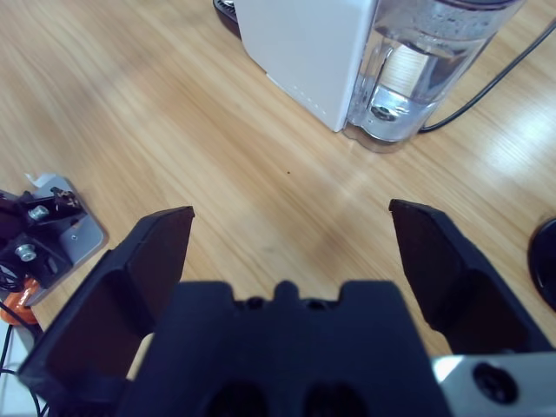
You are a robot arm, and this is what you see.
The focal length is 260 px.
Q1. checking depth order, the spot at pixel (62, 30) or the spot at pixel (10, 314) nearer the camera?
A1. the spot at pixel (10, 314)

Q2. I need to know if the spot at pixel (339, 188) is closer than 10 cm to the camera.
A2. no

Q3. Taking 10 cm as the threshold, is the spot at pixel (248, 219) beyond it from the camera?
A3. yes

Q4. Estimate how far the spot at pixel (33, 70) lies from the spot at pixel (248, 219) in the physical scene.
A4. 40.2 cm

